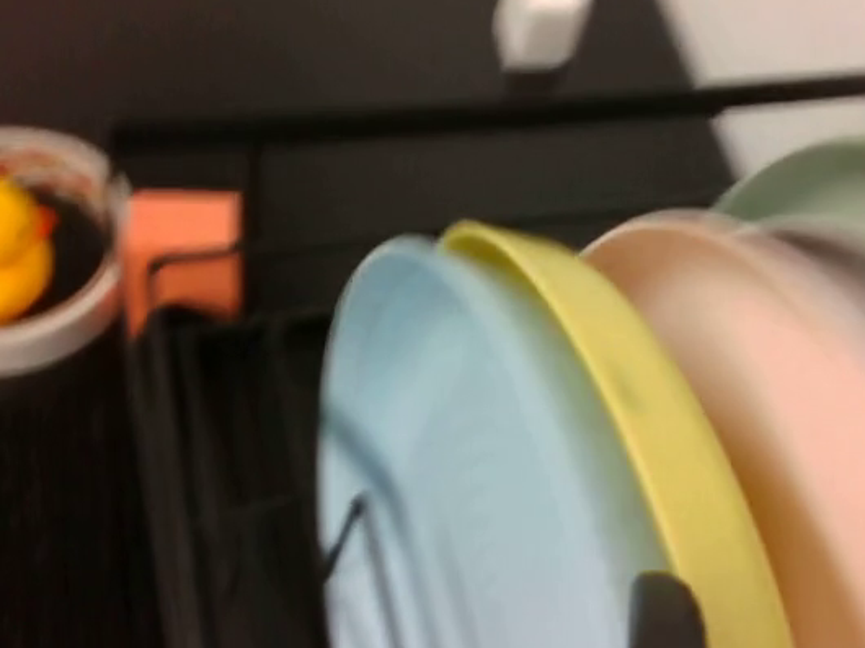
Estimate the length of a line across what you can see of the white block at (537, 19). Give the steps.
Actual size ≈ 4.5 cm
Opposite edges: (495, 19), (586, 19)
Size in pixels = 586 − 495 = 91 px
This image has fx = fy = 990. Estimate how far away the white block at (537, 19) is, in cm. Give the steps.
Distance = focal length × actual size / size in pixels = 990 × 4.5 / 91 = 49.0 cm
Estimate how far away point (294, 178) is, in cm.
42.1
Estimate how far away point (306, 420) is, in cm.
36.7
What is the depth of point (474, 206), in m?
0.437
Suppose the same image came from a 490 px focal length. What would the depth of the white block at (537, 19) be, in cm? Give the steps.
Distance = focal length × actual size / size in pixels = 490 × 4.5 / 91 = 24.2 cm
